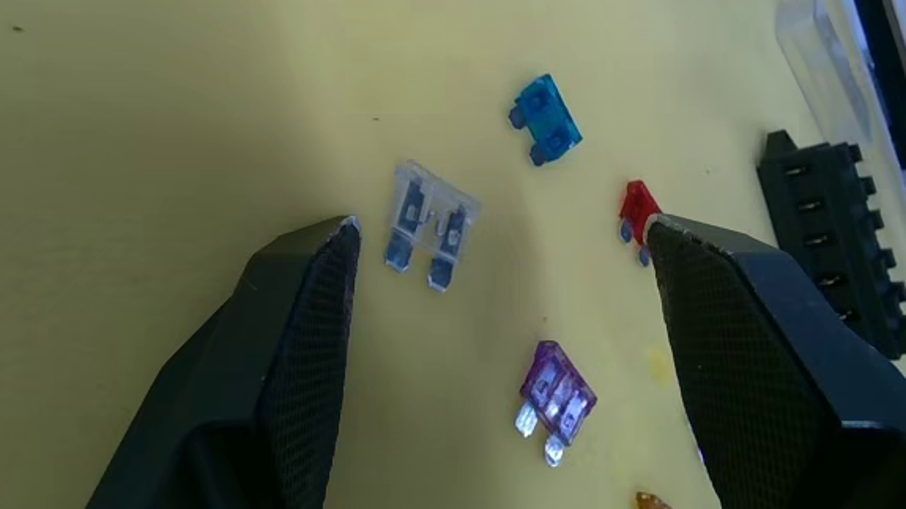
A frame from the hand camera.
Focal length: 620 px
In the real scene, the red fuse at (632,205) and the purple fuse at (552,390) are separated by 6.3 cm, point to point.
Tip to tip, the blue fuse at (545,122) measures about 1.7 cm.
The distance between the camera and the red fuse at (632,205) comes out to 16.5 cm.
